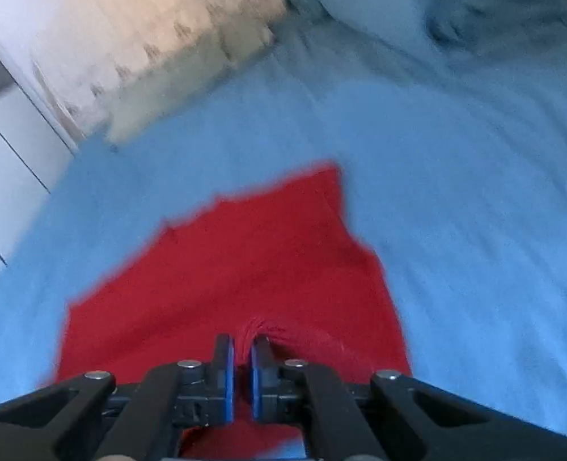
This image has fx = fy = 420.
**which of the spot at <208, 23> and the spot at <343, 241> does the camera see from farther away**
the spot at <208, 23>

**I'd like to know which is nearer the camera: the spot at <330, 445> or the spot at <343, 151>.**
the spot at <330, 445>

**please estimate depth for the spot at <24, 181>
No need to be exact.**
1.5 metres

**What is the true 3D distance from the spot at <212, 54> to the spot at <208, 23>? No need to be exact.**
0.4 metres

